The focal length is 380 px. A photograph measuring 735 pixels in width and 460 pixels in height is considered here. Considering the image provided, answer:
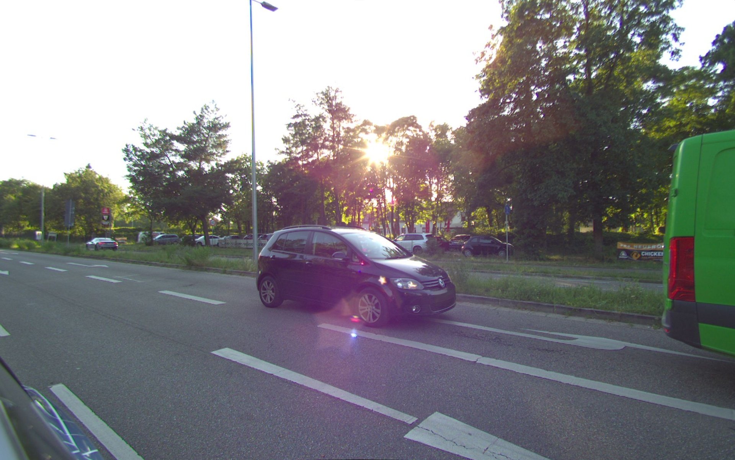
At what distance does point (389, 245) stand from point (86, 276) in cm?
1259

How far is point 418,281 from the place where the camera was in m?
5.86

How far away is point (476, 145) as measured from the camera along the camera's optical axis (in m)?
20.9

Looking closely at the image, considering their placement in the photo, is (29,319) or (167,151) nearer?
(29,319)

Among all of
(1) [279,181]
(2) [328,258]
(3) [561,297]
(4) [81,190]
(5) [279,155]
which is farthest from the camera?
(4) [81,190]

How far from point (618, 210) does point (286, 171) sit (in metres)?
41.5

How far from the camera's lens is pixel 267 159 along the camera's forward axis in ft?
182

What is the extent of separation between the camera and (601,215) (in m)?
21.5

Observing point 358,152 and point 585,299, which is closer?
point 585,299

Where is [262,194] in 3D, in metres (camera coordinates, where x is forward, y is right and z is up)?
(58.58, -15.25, 5.06)

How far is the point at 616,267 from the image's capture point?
1864cm

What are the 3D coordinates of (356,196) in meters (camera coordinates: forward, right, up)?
(44.15, -0.64, 3.67)

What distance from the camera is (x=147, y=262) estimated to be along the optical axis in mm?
18388

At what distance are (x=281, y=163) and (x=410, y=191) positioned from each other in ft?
75.5

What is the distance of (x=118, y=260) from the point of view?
20594 millimetres

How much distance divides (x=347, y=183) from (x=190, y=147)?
688 inches

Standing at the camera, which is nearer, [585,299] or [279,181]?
[585,299]

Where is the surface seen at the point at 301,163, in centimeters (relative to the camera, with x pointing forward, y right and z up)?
(5279, -842, 872)

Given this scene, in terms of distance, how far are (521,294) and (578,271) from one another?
10980 millimetres

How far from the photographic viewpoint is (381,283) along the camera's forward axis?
19.1 ft

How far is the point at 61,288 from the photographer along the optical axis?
10.8 m

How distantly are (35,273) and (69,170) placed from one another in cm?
6739

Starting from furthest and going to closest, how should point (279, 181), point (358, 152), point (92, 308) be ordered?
1. point (279, 181)
2. point (358, 152)
3. point (92, 308)
